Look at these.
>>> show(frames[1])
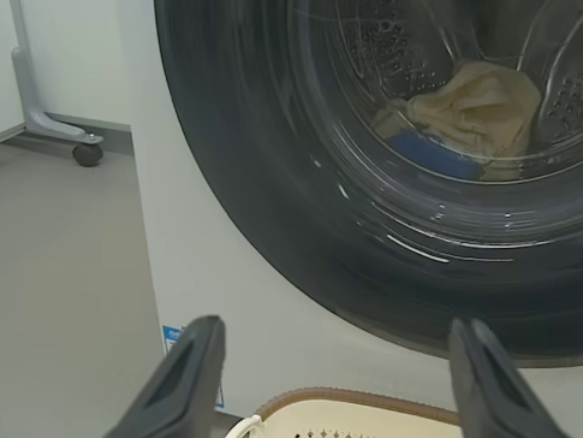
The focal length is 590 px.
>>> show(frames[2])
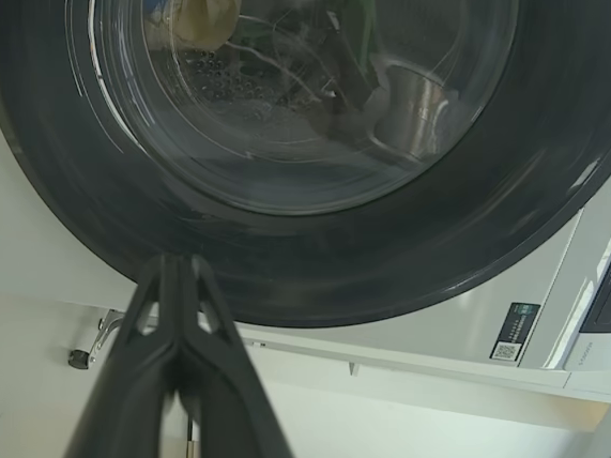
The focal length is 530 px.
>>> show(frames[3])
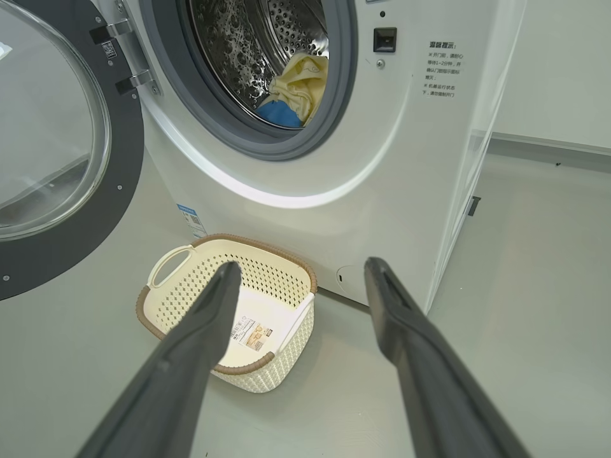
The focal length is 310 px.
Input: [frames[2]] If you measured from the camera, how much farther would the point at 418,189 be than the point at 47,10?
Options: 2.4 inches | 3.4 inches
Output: 3.4 inches
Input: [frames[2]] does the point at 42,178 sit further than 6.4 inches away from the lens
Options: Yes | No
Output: Yes
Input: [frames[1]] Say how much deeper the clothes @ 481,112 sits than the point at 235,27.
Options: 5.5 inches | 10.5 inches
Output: 5.5 inches
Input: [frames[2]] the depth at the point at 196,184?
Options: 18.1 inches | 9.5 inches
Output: 18.1 inches
